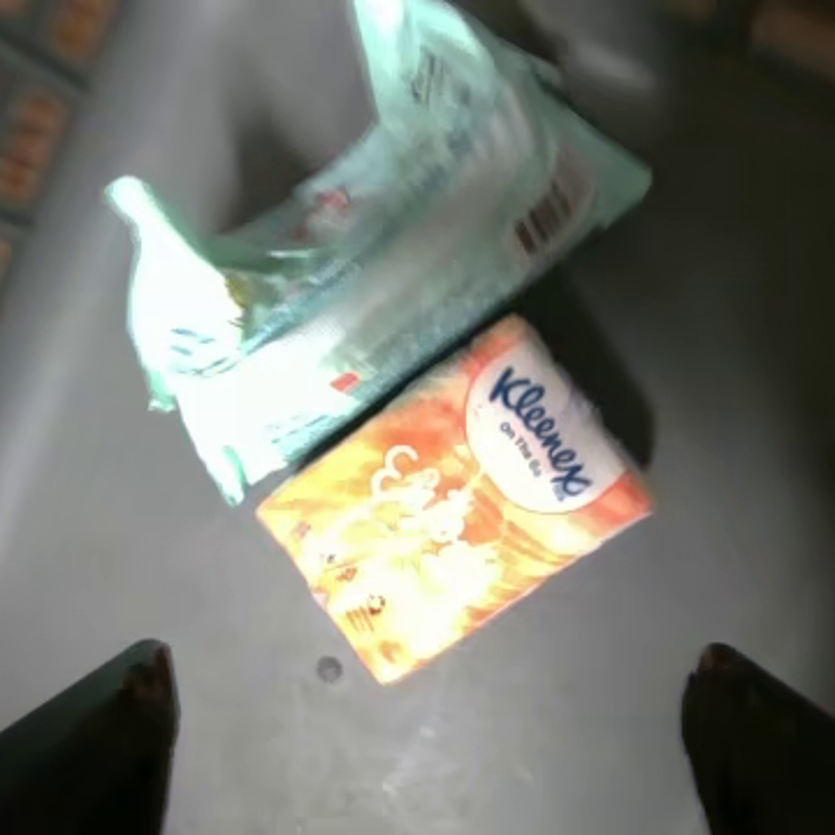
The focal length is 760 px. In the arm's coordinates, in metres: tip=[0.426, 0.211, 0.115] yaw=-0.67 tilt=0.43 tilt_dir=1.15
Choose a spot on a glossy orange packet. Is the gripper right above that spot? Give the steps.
Glossy orange packet: pixel (478, 485)
Spot straight below the gripper: (456, 567)
Offset right in the image ≈ 0.005 m
Offset up in the image ≈ 0.018 m
Image right, in the arm's axes = (cos(yaw), sin(yaw)) = (cos(-0.67), sin(-0.67)) = (0.784, -0.621)
Image up, in the arm's axes = (-sin(yaw), cos(yaw)) = (0.621, 0.784)
Move = offset right × image right + offset up × image up = 0.005 × (0.784, -0.621) + 0.018 × (0.621, 0.784) = (0.015, 0.011) m
Goal = tip + move = (0.426, 0.211) + (0.015, 0.011) = (0.441, 0.222) m
Length of the move = √(0.015² + 0.011²) = 0.019 m
Lined up (within 0.02 m)? 0.019 < 0.02, so yes
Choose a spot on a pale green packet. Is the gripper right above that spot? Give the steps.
Pale green packet: pixel (288, 314)
Spot straight below the gripper: (456, 567)
Offset right in the image ≈ -0.033 m
Offset up in the image ≈ 0.052 m
Image right, in the arm's axes = (cos(yaw), sin(yaw)) = (cos(-0.67), sin(-0.67)) = (0.784, -0.621)
Image up, in the arm's axes = (-sin(yaw), cos(yaw)) = (0.621, 0.784)
Move = offset right × image right + offset up × image up = -0.033 × (0.784, -0.621) + 0.052 × (0.621, 0.784) = (0.006, 0.061) m
Goal = tip + move = (0.426, 0.211) + (0.006, 0.061) = (0.432, 0.272) m
Length of the move = √(0.006² + 0.061²) = 0.061 m
Lined up (within 0.02 m)? 0.061 ≥ 0.02, so no
